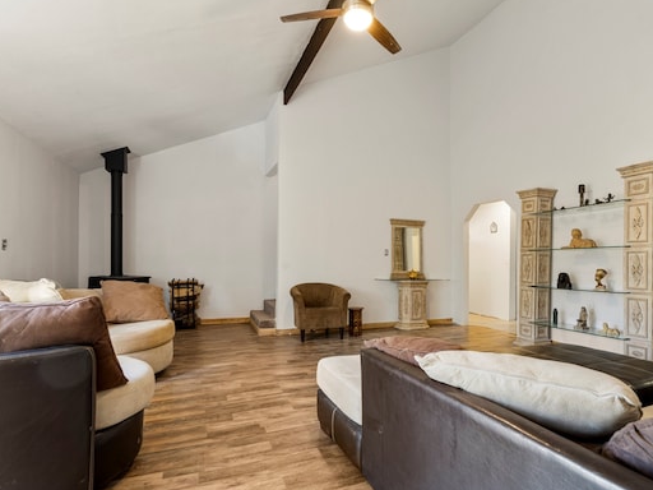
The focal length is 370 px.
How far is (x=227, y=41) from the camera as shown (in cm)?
383

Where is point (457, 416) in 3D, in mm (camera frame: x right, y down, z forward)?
(398, 521, 1078)

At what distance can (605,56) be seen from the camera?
4073 mm

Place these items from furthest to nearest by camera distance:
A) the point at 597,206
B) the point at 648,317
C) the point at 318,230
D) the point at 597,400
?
the point at 318,230
the point at 597,206
the point at 648,317
the point at 597,400

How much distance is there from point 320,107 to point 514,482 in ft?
19.1

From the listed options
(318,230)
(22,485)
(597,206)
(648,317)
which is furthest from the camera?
(318,230)

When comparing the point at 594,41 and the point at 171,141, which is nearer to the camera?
the point at 594,41

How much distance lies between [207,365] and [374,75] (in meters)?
5.12

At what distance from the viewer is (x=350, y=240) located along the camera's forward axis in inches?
239

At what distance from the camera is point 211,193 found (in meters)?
6.77

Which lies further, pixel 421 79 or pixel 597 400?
pixel 421 79

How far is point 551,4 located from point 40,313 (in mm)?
6217

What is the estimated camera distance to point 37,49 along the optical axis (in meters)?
3.09

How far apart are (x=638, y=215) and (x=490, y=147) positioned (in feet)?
8.68

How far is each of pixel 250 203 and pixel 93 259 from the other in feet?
9.03

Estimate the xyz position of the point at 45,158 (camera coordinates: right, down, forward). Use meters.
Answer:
(-3.66, -1.12, 5.23)

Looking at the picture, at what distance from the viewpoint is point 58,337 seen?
5.42 ft

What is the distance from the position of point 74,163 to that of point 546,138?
6.99 meters

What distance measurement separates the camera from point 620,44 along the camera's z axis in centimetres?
390

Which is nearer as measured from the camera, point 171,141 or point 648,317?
point 648,317

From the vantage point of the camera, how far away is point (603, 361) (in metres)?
2.33

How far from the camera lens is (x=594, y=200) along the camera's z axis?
4.16 m

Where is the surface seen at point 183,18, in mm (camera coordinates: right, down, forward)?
(-1170, -1867, 3229)
